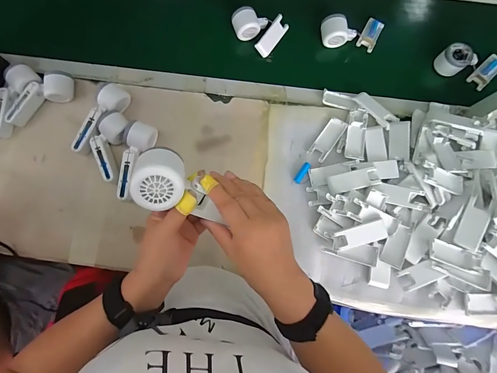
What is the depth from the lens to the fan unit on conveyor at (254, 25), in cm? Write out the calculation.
Opposite edges: (236, 10), (278, 42)
Real span parallel to the image plane ≈ 12.9 cm
Apparent span = sqrt((278 - 236)^2 + (42 - 10)^2) = 53 px
Focal length ≈ 300 px
Distance from the camera = focal length * real span / apparent span = 300 * 12.9 / 53 = 73.0 cm
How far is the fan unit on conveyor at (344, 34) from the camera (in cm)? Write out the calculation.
Opposite edges: (320, 28), (379, 35)
Real span parallel to the image plane ≈ 14.3 cm
Apparent span = sqrt((379 - 320)^2 + (35 - 28)^2) = 59 px
Distance from the camera = focal length * real span / apparent span = 300 * 14.3 / 59 = 72.7 cm
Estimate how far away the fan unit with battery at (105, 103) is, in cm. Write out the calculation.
Opposite edges: (119, 85), (75, 152)
Real span parallel to the image plane ≈ 17.8 cm
Apparent span = sqrt((119 - 75)^2 + (152 - 85)^2) = 80 px
Distance from the camera = focal length * real span / apparent span = 300 * 17.8 / 80 = 66.8 cm
